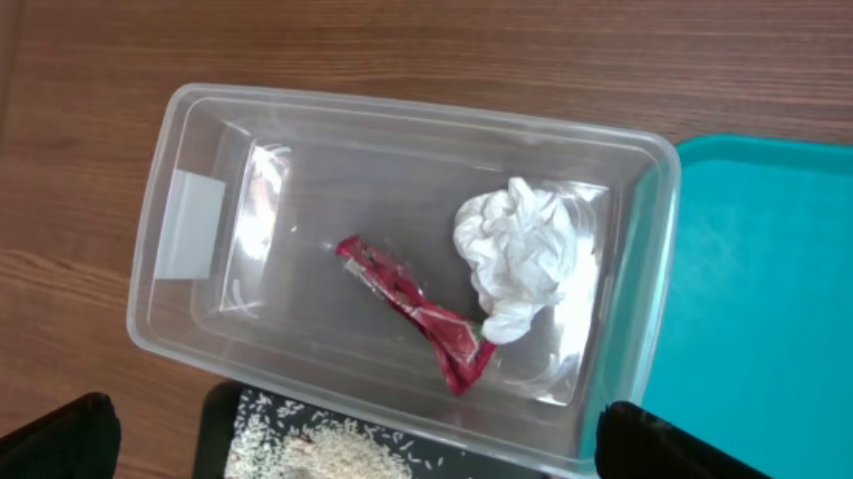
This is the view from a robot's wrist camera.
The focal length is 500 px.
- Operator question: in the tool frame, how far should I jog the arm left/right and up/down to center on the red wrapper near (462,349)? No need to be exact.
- 7cm to the right, then 15cm down.
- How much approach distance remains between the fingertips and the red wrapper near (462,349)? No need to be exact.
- 22cm.
